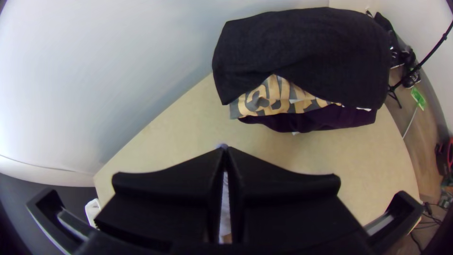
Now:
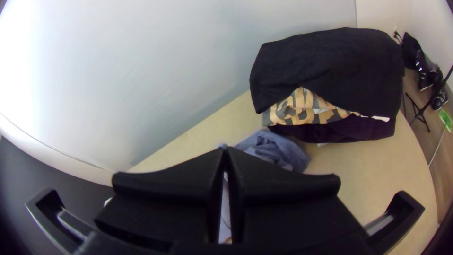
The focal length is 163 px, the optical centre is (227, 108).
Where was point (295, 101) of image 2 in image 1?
[268, 92]
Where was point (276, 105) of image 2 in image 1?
[245, 95]
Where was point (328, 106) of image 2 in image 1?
[307, 96]
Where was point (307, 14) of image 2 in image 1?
out of view
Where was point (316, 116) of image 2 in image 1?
[292, 105]
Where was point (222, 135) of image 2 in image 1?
[187, 125]
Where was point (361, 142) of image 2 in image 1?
[340, 129]
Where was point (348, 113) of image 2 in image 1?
[329, 103]
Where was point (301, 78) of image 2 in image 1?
[276, 65]
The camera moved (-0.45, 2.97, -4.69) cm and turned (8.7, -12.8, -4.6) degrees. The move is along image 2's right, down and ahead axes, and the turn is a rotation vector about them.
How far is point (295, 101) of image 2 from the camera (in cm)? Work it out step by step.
Match in image 1: (268, 92)
Lens distortion: small
With the camera's turn undone = (268, 92) rotated by (-8.7, 12.8, 4.6) degrees = (310, 122)
Shift in y = 122 - 101 = 21 px
Pixels from centre = 122 - 108 = 14 px
Depth = (focal length * move down - pixels from centre * move ahead) / shift = (163 * 2.97 - 14 * (-4.69)) / 21 = (484.11 - (-65.66)) / 21 = 549.77 / 21 = 26.2 cm
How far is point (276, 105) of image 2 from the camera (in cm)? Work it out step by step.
Match in image 1: (245, 95)
Lens distortion: small
With the camera's turn undone = (245, 95) rotated by (-8.7, 12.8, 4.6) degrees = (284, 123)
Shift in y = 123 - 105 = 18 px
Pixels from centre = 123 - 108 = 15 px
Depth = (focal length * move down - pixels from centre * move ahead) / shift = (163 * 2.97 - 15 * (-4.69)) / 18 = (484.11 - (-70.35)) / 18 = 554.46 / 18 = 30.8 cm
